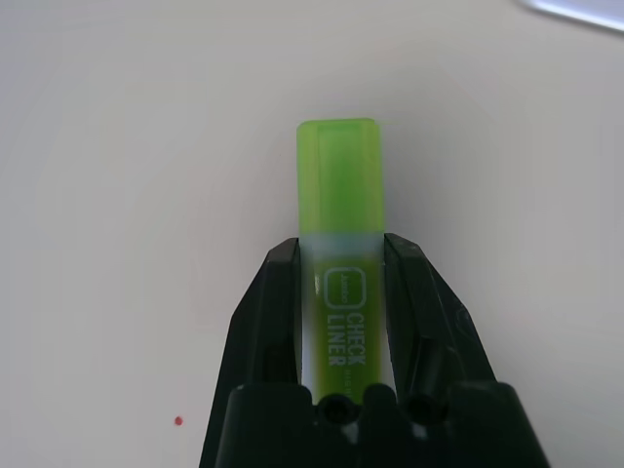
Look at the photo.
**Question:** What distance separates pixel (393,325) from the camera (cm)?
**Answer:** 9.8 centimeters

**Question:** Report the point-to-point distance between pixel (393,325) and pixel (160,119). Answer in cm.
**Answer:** 14.5 centimeters

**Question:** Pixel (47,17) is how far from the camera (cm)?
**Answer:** 20.3 centimeters

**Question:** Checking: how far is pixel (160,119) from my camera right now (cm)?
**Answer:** 18.0 centimeters

